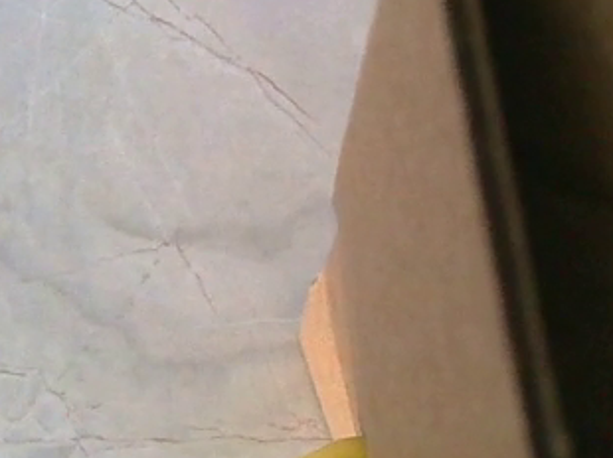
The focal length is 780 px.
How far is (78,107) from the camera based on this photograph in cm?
16.8

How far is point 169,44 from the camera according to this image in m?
0.17

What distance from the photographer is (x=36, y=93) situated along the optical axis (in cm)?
16.8

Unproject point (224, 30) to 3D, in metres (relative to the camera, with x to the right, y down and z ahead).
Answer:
(-0.018, -0.044, 0.175)

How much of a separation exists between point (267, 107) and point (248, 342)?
0.167ft

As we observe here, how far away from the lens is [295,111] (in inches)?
6.74

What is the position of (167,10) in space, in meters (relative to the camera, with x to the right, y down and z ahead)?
(-0.030, -0.049, 0.175)

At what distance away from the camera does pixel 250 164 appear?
0.17 meters

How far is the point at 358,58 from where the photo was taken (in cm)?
17.5

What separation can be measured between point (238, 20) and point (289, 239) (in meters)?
0.05

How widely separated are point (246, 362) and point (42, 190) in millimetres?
54

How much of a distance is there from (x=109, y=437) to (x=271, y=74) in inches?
3.20

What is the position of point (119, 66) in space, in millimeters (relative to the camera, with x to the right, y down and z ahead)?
(-39, -35, 171)

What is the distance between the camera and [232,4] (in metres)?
0.18

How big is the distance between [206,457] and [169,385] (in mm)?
15

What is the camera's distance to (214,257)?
0.16 meters

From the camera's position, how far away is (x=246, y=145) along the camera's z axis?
0.553ft

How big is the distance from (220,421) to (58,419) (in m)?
0.03
